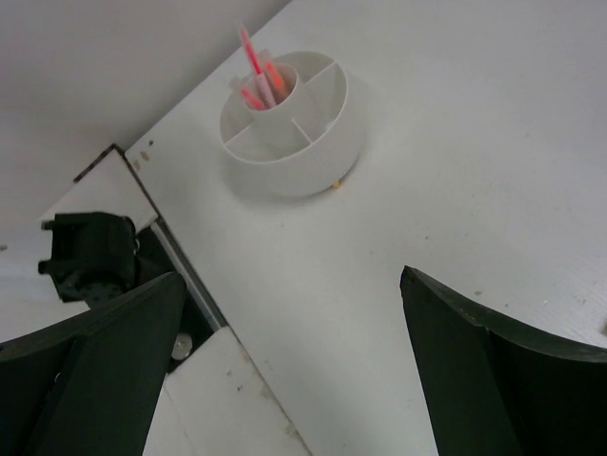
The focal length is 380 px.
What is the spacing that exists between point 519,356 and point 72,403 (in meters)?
0.089

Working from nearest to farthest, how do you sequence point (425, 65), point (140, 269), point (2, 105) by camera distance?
1. point (140, 269)
2. point (425, 65)
3. point (2, 105)

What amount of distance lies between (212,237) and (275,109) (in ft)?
0.624

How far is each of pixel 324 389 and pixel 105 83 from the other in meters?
0.527

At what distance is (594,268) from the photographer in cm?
30.9

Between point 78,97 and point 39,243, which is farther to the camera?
point 78,97

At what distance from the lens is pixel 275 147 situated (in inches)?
16.10

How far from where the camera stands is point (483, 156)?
1.265 ft

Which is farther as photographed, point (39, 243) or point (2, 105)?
point (2, 105)

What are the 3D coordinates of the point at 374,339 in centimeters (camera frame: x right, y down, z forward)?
(6.6, 10.4, 35.1)

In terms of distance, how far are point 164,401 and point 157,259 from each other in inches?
6.91

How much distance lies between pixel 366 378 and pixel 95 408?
0.949ft

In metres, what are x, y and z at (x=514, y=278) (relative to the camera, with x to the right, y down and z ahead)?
(0.185, 0.044, 0.328)

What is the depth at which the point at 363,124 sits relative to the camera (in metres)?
0.423

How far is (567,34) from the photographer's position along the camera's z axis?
1.337ft

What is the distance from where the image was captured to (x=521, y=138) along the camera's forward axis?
0.379 m

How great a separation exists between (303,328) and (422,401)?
5.08 inches

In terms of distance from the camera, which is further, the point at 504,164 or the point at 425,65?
the point at 425,65

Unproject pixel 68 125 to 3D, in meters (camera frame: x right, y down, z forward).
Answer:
(-0.355, -0.154, 0.567)

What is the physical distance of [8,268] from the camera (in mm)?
323

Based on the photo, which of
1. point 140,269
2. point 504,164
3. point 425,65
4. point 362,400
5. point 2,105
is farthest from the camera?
point 2,105

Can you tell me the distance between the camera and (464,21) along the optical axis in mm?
468

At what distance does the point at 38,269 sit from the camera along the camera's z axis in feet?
1.064
